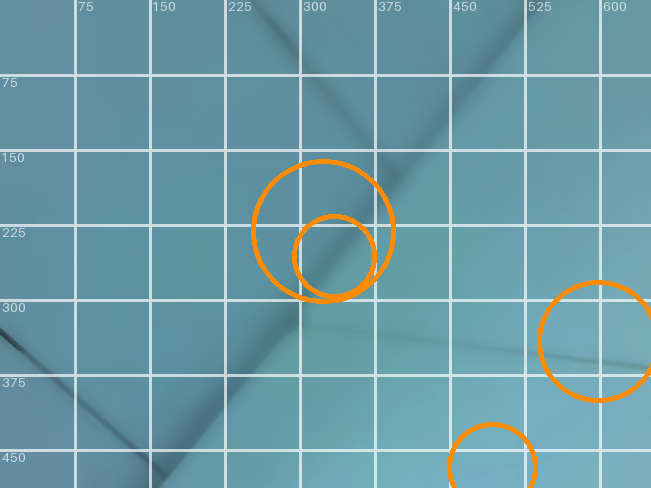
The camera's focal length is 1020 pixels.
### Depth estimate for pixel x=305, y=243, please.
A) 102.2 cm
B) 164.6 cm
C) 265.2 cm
A) 102.2 cm

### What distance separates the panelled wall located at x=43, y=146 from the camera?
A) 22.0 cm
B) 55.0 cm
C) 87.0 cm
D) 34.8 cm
C) 87.0 cm

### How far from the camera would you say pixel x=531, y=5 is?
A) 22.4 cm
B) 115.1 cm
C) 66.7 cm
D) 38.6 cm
B) 115.1 cm

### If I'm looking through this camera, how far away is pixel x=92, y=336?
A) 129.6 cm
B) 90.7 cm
B) 90.7 cm

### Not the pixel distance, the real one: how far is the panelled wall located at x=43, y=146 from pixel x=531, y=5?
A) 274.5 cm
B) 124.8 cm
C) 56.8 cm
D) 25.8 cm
C) 56.8 cm

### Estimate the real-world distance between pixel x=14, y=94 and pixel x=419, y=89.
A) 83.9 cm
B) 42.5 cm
B) 42.5 cm

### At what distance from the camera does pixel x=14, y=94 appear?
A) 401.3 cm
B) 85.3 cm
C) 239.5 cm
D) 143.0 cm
B) 85.3 cm

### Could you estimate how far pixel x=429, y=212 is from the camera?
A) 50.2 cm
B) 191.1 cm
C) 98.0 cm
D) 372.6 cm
C) 98.0 cm

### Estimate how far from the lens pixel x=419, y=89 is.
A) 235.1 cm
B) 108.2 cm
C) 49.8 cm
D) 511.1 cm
B) 108.2 cm

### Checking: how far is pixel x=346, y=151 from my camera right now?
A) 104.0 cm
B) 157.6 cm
A) 104.0 cm

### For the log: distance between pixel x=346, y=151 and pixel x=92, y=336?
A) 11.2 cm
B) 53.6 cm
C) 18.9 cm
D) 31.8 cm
D) 31.8 cm

